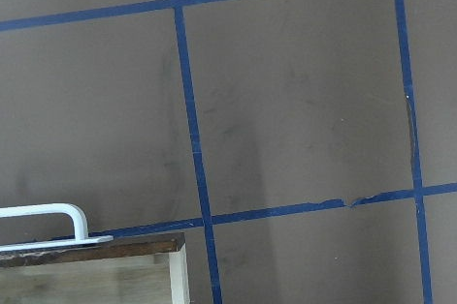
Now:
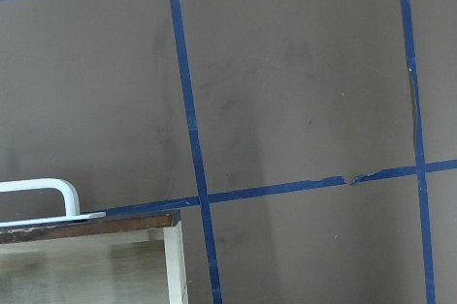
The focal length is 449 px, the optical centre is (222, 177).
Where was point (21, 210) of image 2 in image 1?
[30, 230]
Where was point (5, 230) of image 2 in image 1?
[17, 254]
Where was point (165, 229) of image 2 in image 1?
[170, 254]
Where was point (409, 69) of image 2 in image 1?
[407, 96]
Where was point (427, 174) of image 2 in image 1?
[425, 197]
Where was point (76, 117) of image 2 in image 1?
[84, 141]
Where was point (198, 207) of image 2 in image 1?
[201, 228]
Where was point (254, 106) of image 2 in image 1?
[256, 130]
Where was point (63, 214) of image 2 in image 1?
[72, 238]
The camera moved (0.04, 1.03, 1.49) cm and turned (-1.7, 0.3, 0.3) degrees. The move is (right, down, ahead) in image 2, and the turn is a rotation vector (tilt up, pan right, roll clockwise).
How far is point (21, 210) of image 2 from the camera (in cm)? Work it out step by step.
In image 1: (30, 230)
Lens distortion: small
Corrected for the turn = (30, 230) rotated by (1.7, -0.3, -0.3) degrees = (28, 218)
Disparity in y = 218 - 210 = 8 px, too small to triangulate
Depth by eye ~ 48.5 cm
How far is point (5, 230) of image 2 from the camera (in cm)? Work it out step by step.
In image 1: (17, 254)
Lens distortion: small
Corrected for the turn = (17, 254) rotated by (1.7, -0.3, -0.3) degrees = (15, 242)
Disparity in y = 242 - 230 = 12 px
Pixels from centre = 242 - 177 = 65 px
Depth = (focal length * move down - pixels from centre * move ahead) / disparity = (449 * 1.03 - 65 * 1.49) / 12 = (462.47 - 96.85) / 12 = 365.62 / 12 = 30.5 cm
